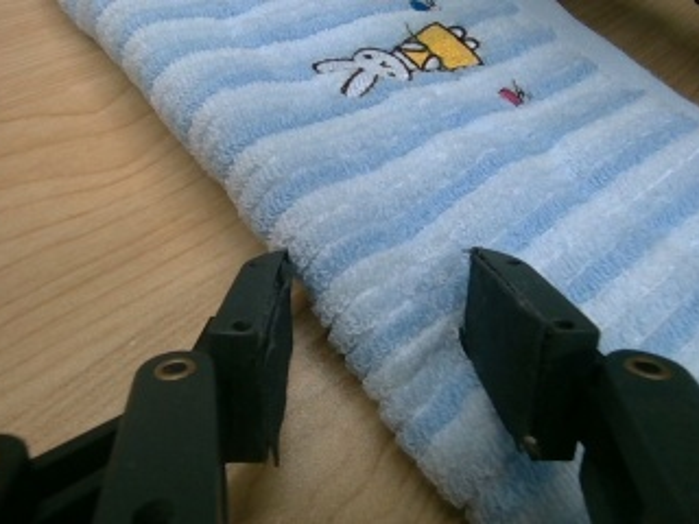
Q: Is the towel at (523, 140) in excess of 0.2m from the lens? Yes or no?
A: no
